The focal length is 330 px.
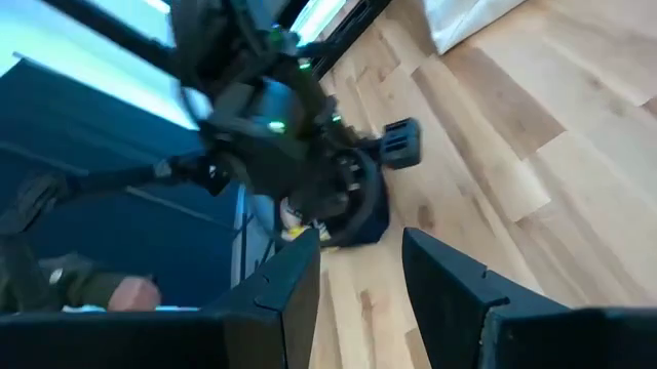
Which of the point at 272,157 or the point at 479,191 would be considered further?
the point at 479,191

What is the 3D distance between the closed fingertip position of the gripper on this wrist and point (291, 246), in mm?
30

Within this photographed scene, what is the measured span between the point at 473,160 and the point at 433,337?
0.297m

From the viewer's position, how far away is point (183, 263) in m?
2.436

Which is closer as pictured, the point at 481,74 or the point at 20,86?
the point at 481,74

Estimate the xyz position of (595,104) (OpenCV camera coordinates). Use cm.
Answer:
(22.1, -6.9, 27.7)

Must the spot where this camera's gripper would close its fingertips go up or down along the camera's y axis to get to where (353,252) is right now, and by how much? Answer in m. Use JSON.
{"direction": "down", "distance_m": 0.065}

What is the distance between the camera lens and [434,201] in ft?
1.185

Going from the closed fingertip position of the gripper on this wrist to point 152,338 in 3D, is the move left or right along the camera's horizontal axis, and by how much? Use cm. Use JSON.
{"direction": "left", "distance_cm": 2.9}

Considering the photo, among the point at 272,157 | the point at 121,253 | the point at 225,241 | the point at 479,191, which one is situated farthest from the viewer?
the point at 225,241

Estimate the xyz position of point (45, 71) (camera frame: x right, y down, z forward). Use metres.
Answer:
(-2.262, -0.907, 2.598)

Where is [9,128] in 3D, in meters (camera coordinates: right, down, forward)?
(-2.176, -0.389, 2.224)

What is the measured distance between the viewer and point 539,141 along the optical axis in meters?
0.300

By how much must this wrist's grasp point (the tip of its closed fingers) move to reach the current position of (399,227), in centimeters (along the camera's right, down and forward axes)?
(6.6, 2.8, 27.3)

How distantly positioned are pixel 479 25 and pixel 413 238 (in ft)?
1.343

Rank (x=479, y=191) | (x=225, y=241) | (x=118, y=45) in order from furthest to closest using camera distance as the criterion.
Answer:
(x=225, y=241) → (x=118, y=45) → (x=479, y=191)

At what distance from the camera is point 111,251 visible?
2205mm

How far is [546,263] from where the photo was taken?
0.257 metres

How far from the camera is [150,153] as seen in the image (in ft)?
9.050

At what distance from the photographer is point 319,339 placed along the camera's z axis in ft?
1.328

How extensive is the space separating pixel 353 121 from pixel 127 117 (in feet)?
9.550

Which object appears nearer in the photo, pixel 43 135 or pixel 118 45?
pixel 118 45

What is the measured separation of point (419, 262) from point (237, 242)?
2.862 metres

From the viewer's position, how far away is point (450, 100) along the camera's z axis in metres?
0.404

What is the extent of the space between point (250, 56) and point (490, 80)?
0.871 ft

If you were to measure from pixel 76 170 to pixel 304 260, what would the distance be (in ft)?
9.483

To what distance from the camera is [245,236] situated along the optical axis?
276.8cm
